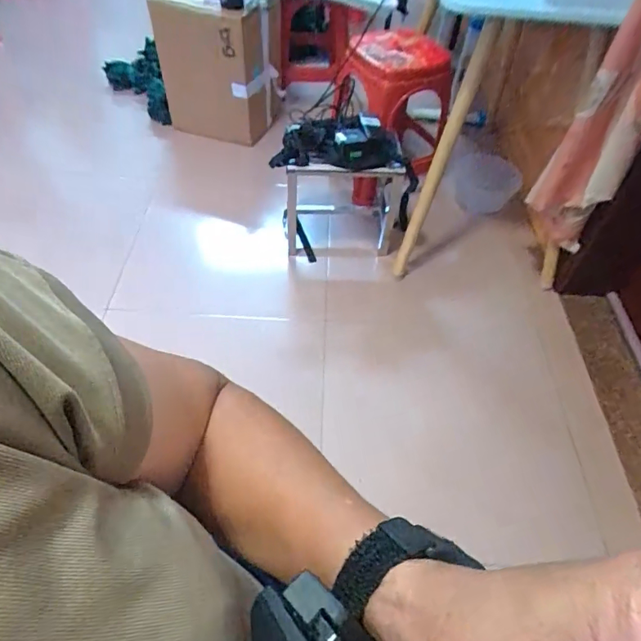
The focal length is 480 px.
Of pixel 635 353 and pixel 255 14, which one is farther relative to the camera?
pixel 255 14

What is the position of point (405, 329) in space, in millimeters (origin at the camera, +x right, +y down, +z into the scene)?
(242, 24, 1357)

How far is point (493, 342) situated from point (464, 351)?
7.8cm

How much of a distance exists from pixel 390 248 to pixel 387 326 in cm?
26.5

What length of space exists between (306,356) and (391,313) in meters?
0.281

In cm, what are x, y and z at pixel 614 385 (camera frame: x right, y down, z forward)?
(77.5, 17.1, 126.5)

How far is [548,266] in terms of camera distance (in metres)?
1.393

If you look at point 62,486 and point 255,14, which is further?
point 255,14

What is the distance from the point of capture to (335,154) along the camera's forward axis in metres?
1.255

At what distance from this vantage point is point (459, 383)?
4.141 ft

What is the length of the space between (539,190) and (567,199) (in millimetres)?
66

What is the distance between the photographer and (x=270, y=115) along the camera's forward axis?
203.7cm

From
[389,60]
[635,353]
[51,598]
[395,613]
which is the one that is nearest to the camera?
[51,598]

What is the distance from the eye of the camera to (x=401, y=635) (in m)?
0.168

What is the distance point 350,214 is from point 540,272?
0.599 m

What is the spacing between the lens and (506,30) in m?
1.462

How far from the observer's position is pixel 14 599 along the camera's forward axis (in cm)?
13.2

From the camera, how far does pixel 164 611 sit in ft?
0.545

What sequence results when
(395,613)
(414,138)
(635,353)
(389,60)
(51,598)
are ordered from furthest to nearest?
(414,138) → (389,60) → (635,353) → (395,613) → (51,598)

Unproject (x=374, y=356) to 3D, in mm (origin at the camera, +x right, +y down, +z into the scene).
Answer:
(148, 101, 1327)

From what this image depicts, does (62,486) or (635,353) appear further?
(635,353)

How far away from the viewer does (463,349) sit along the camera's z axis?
4.250 ft

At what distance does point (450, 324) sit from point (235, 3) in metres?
1.263
